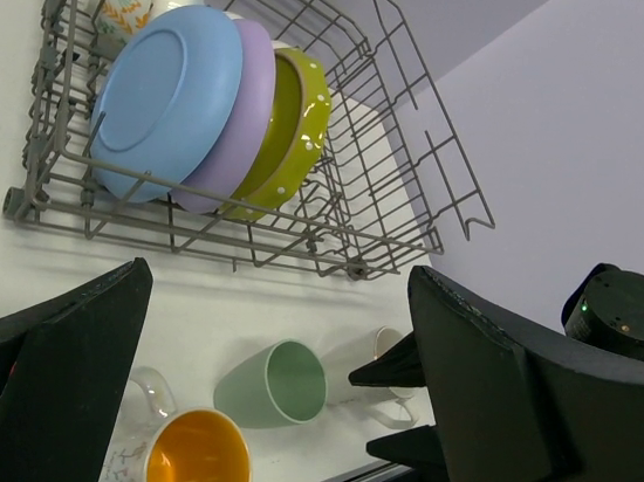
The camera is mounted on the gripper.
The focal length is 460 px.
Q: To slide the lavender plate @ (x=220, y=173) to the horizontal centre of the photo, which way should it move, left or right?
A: Right.
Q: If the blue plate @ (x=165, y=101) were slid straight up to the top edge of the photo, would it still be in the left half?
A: Yes.
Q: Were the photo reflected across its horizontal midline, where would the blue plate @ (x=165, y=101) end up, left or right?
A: Left.
